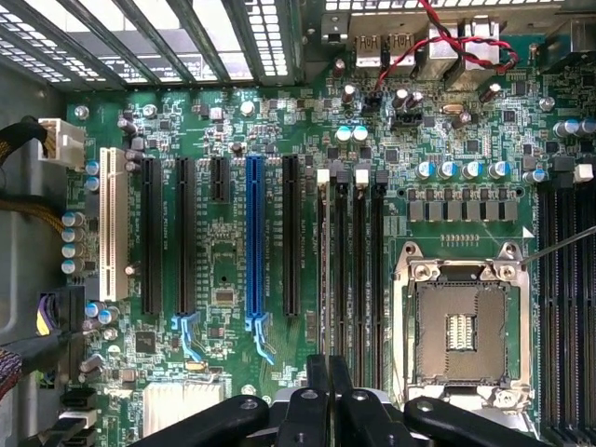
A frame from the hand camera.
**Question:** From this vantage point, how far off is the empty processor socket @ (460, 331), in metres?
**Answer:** 0.207 m from the camera.

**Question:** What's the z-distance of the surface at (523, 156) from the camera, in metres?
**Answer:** I'd say 0.206 m.

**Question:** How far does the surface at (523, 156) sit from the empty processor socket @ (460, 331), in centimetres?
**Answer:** Straight line: 10.5 cm.

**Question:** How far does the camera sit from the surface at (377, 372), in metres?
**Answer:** Roughly 0.209 m.

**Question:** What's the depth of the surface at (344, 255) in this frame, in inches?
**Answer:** 8.3 in, roughly.

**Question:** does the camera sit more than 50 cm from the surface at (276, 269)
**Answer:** No.

